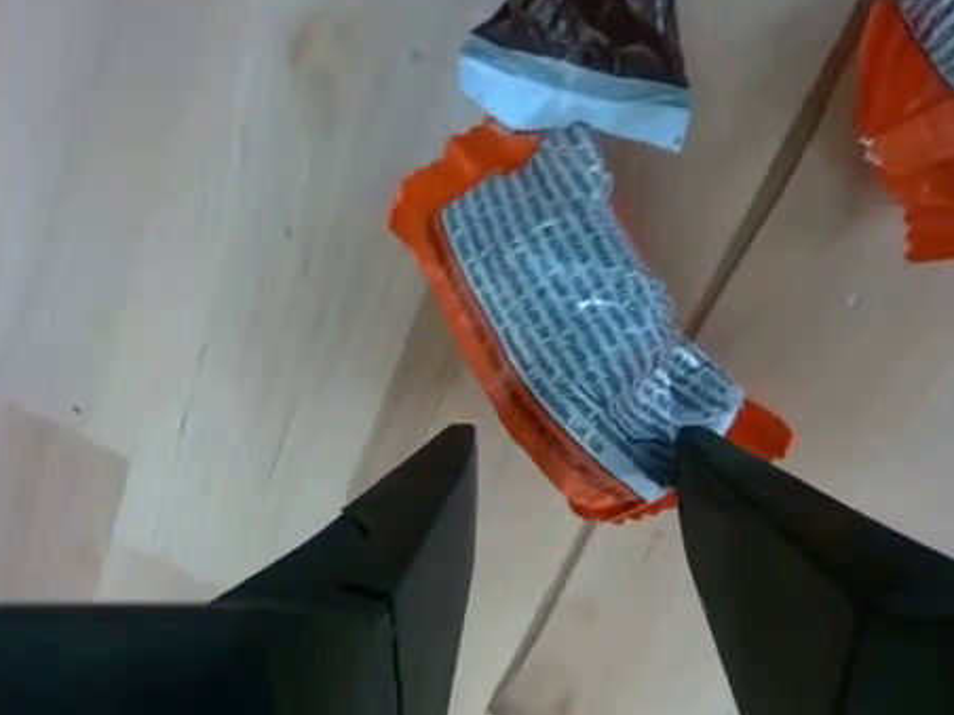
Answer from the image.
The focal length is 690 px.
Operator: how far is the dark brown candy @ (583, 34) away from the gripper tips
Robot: 6.3 centimeters
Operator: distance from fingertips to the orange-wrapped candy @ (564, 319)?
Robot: 2.9 centimeters
